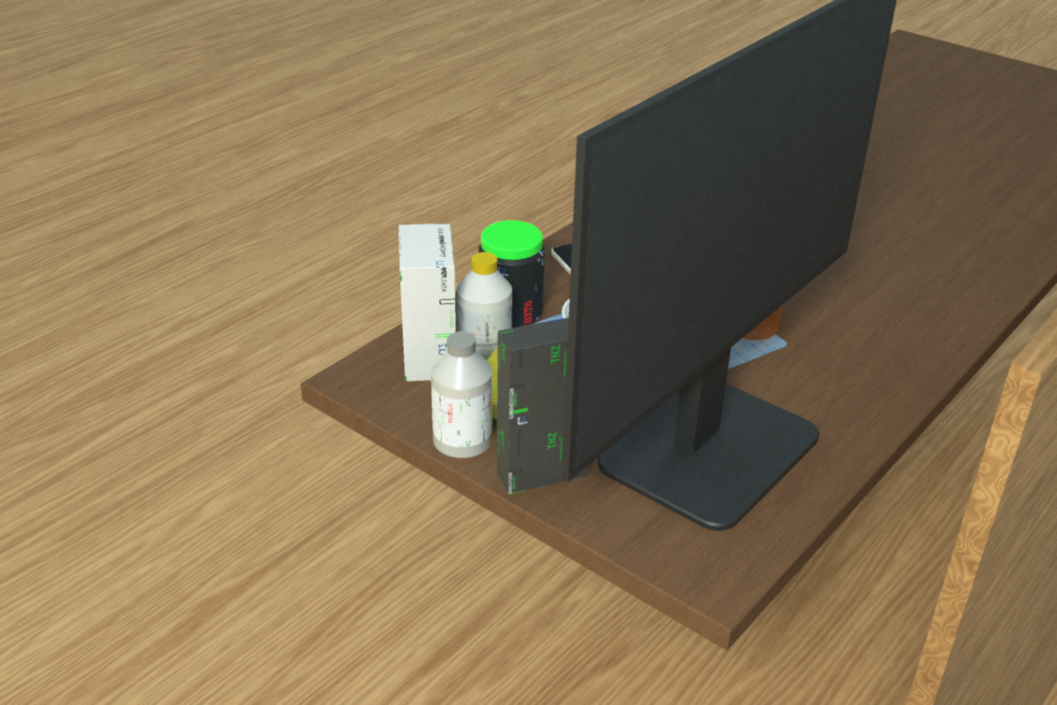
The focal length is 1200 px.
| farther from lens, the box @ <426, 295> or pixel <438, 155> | pixel <438, 155> |
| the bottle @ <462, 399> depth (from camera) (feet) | 4.1 |
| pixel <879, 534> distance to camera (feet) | 7.4 |
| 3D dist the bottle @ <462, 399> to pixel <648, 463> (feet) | 0.7 |
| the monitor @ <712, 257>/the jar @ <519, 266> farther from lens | jar |
